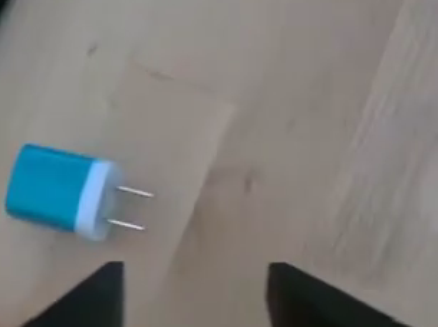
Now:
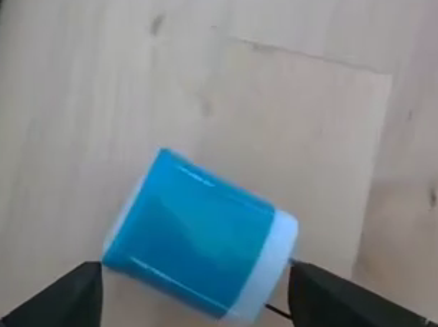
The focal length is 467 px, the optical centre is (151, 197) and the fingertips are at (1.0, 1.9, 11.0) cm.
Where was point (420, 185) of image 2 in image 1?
[240, 175]
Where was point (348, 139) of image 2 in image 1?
[198, 140]
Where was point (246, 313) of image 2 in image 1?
[86, 226]
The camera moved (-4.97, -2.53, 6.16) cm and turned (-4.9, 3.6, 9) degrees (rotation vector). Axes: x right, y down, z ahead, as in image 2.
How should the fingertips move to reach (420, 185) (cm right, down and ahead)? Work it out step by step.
Same point in image 1: (240, 175)
Lens distortion: small
Without the rotation = (240, 175) rotated by (4.9, -3.6, -9) degrees = (203, 124)
Disparity in x = 203 - 420 = -217 px
Pixels from centre = 203 - 151 = 52 px
Depth = (focal length * move right - pixels from centre * move ahead) / disparity = (467 * (-4.97) - 52 * 6.16) / (-217) = (-2320.99 - 320.32) / (-217) = -2641.31 / (-217) = 12.2 cm
Right of the camera = (x - centre x) * depth / focal length = (420 - 151) * 12.2 / 467 = 7.0 cm
Down from the camera = (y - centre y) * depth / focal length = (185 - 197) * 12.2 / 467 = -0.3 cm
From the fingertips = (right, down, depth) - fingertips = (7.0, -0.3, 12.2) - (1.0, 1.9, 11.0) = (6.0, -2.2, 1.2) cm
Is that point where the fingertips would close? no
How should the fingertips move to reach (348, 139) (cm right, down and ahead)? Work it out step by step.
Same point in image 1: (198, 140)
Lens distortion: small
Without the rotation = (198, 140) rotated by (4.9, -3.6, -9) degrees = (156, 95)
Disparity in x = 156 - 348 = -192 px
Pixels from centre = 156 - 151 = 5 px
Depth = (focal length * move right - pixels from centre * move ahead) / disparity = (467 * (-4.97) - 5 * 6.16) / (-192) = (-2320.99 - 30.8) / (-192) = -2351.79 / (-192) = 12.2 cm
Right of the camera = (x - centre x) * depth / focal length = (348 - 151) * 12.2 / 467 = 5.1 cm
Down from the camera = (y - centre y) * depth / focal length = (139 - 197) * 12.2 / 467 = -1.5 cm
From the fingertips = (right, down, depth) - fingertips = (5.1, -1.5, 12.2) - (1.0, 1.9, 11.0) = (4.1, -3.4, 1.2) cm
Is that point where the fingertips would close? no
